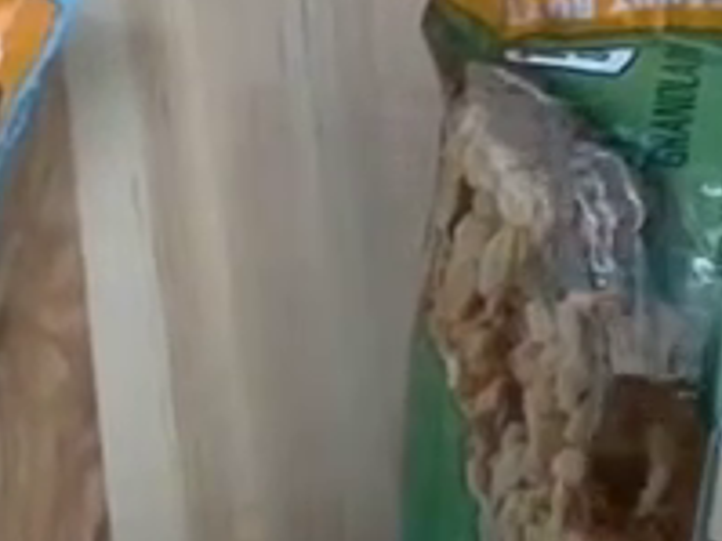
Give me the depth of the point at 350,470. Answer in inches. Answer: Approximately 4.0 in
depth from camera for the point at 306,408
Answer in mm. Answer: Approximately 102 mm
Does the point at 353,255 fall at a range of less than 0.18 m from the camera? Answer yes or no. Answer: Yes
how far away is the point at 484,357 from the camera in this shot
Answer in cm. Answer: Approximately 8.8 cm
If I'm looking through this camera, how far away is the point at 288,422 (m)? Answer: Approximately 0.103 m
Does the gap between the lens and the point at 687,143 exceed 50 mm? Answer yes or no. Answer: Yes
